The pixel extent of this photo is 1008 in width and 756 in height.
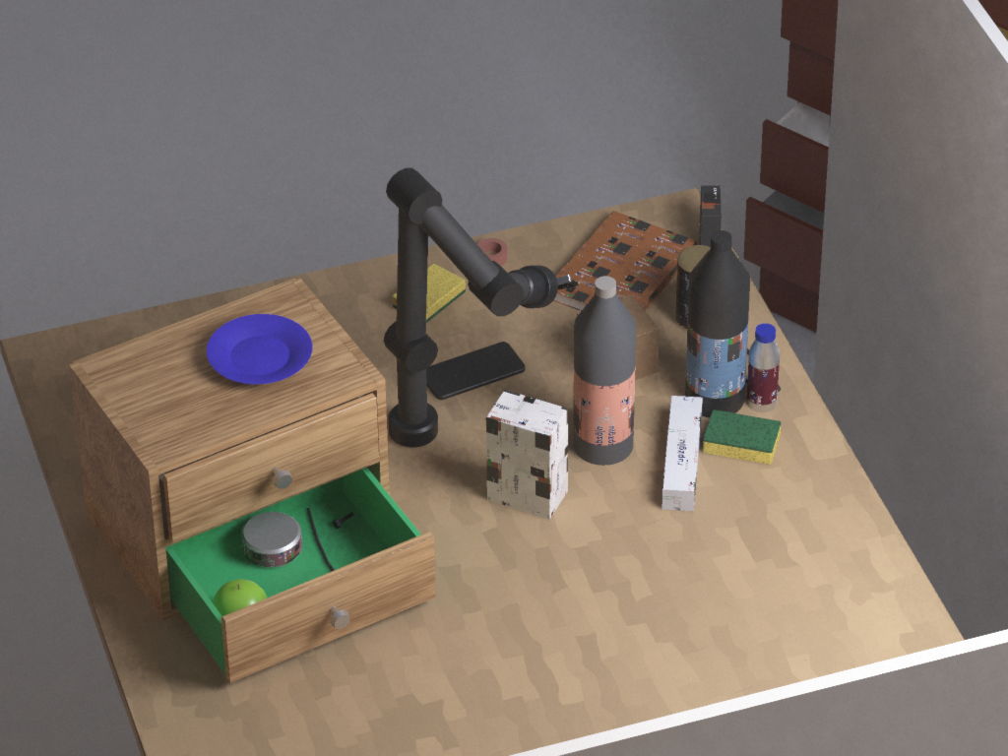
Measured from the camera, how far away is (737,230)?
282.93 inches

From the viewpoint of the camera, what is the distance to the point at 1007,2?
21.082ft

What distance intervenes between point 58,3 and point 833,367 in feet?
7.735

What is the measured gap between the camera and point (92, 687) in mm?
6294

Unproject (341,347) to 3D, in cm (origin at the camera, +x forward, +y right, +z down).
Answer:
(511.6, -22.6, -4.2)

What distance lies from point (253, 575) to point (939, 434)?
1157mm

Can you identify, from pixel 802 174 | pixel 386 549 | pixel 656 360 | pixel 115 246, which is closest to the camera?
pixel 386 549

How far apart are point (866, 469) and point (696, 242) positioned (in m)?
0.580

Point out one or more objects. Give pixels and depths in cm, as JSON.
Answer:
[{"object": "book", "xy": [625, 260], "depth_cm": 566.5}]

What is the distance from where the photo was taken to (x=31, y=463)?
22.017 feet

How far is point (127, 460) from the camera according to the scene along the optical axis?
5004 mm

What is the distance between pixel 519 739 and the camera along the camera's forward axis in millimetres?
4955

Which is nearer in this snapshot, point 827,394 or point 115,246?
point 827,394

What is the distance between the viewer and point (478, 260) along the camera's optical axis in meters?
5.135

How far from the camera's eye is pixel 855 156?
576.3 cm

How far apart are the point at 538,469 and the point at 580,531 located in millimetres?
114

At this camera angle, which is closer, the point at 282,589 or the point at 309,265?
the point at 282,589

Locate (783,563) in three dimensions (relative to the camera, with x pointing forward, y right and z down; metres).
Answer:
(5.200, 0.394, 0.262)
